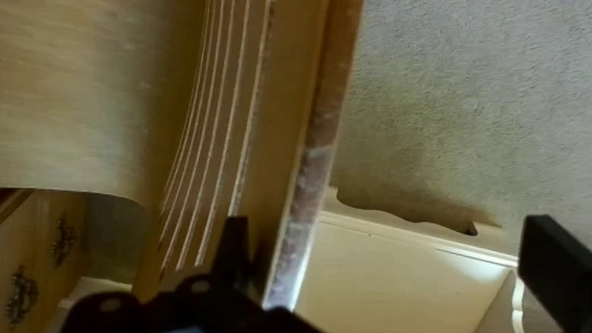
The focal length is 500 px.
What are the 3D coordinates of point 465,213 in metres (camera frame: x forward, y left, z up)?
(1.045, -0.350, -0.098)

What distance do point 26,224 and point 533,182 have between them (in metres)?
0.916

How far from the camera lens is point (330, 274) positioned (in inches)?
38.30

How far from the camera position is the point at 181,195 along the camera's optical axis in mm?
377

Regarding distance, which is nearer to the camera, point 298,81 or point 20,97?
point 298,81

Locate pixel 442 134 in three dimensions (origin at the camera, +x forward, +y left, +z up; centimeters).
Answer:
(96.9, -28.1, 6.1)

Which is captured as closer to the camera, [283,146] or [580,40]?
[283,146]

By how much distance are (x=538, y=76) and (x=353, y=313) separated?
571mm

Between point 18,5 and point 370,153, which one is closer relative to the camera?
point 18,5

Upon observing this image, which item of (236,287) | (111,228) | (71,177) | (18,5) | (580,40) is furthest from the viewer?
(111,228)

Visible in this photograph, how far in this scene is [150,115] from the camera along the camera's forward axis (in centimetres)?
54.0

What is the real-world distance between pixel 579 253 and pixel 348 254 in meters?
0.837

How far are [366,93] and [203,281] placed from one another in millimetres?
846

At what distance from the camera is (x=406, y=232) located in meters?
0.939

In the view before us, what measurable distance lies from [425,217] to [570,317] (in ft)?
3.077

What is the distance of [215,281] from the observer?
0.117 meters

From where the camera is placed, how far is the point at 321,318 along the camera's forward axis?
101.8 centimetres

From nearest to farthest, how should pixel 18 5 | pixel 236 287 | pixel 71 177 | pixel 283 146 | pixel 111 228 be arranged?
1. pixel 236 287
2. pixel 283 146
3. pixel 18 5
4. pixel 71 177
5. pixel 111 228

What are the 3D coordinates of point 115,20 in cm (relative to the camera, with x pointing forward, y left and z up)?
(50.2, 18.0, 14.5)

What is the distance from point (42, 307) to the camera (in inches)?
35.37

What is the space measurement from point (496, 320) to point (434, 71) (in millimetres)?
492

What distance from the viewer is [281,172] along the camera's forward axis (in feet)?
0.492

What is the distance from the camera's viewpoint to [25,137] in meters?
0.548
